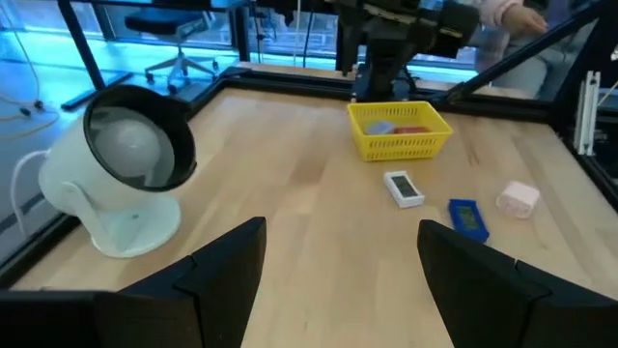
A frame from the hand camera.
**Which direction would be a mistaken instruction for sliding from the small white block at pixel 516,202 over to the white lamp-like fixture in this image, left or right?
A: left
B: right**
B

**Which way does the white lamp-like fixture slide in the picture if it's pulled toward the small white block at pixel 516,202, left or right?
A: right
B: left**
A

